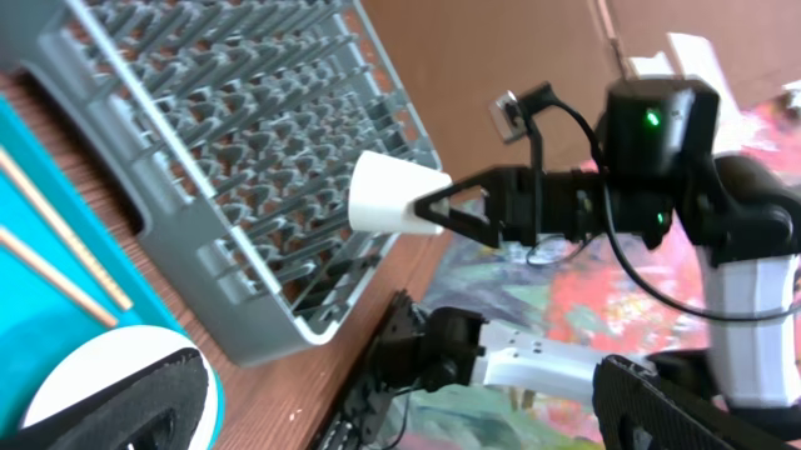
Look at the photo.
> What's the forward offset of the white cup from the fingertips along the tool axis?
26.5 cm
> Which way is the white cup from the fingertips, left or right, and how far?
0.9 cm to the left
